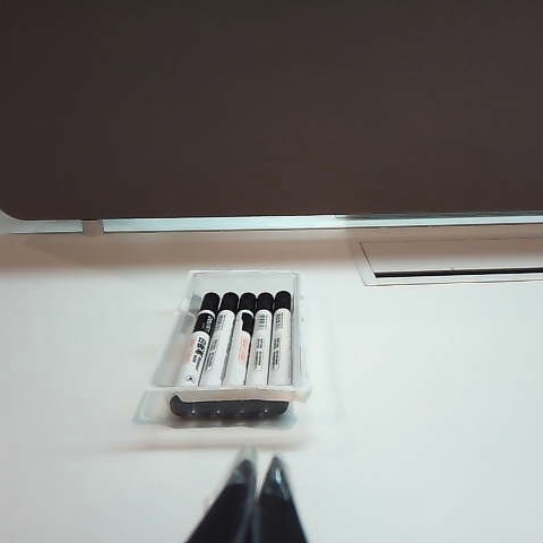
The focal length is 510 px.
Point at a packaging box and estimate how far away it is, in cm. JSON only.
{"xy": [244, 277], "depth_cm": 48.9}
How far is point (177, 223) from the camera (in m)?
0.628
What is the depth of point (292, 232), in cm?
63.4
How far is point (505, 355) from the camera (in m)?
0.409
